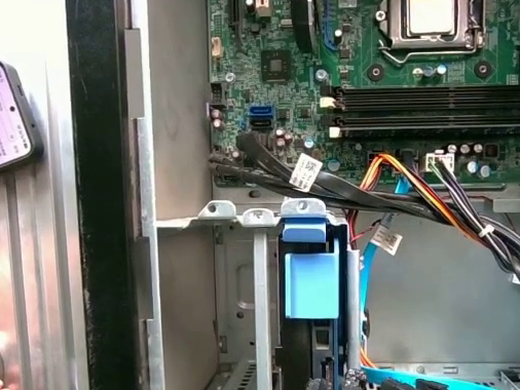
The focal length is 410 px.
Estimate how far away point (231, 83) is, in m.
0.292
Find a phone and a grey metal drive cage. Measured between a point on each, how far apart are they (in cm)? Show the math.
Phone: pixel (2, 115), depth ≈ 31.0 cm
Grey metal drive cage: pixel (236, 295), depth ≈ 32.1 cm
Offset in the image plane ≈ 22.8 cm
Depth offset = 32.1 - 31.0 = 1.1 cm
Straight-line distance = √(offset in the image plane² + depth offset²) = √(22.8² + 1.1²) = 22.8 cm
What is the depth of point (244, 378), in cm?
28.2
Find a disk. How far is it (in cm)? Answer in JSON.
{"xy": [311, 280], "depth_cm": 16.2}
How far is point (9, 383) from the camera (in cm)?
34.4
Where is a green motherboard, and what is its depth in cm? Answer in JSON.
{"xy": [412, 101], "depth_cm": 28.1}
